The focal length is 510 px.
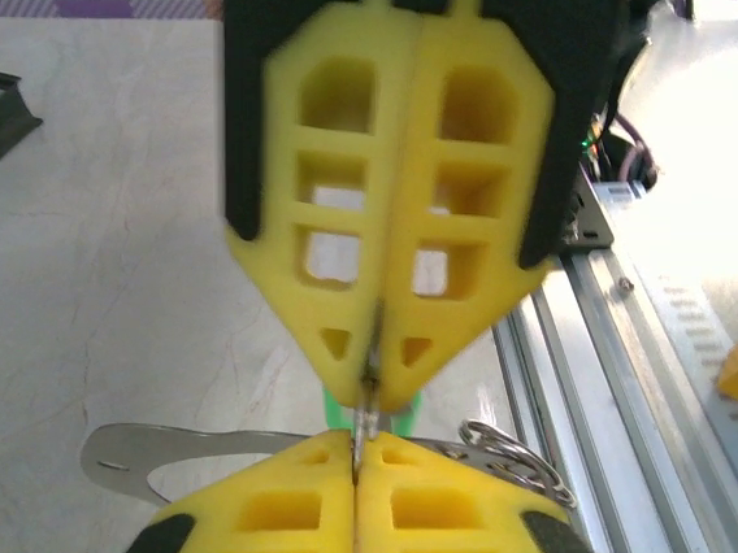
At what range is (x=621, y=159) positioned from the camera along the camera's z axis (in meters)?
0.431

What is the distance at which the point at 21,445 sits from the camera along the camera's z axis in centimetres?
25.9

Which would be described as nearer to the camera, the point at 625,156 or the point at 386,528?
the point at 386,528

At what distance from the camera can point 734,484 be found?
0.897ft

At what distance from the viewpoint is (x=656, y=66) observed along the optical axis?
534mm

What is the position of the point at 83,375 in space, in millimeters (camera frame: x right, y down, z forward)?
(-163, 57, 285)

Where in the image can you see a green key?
(333, 409)

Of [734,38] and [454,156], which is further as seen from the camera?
[734,38]

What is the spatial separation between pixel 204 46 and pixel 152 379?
0.370m

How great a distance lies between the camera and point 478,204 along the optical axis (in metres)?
0.085

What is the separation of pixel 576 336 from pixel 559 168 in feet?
0.901

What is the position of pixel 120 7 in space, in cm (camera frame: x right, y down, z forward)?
(-30.1, -32.6, 59.6)

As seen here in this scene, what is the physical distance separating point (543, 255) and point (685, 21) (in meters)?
0.694

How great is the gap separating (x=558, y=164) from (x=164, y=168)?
1.241 ft

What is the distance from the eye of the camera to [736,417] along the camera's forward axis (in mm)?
296

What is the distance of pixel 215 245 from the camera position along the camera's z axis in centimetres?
35.0

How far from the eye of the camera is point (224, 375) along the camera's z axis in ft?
0.958

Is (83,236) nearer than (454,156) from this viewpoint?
No
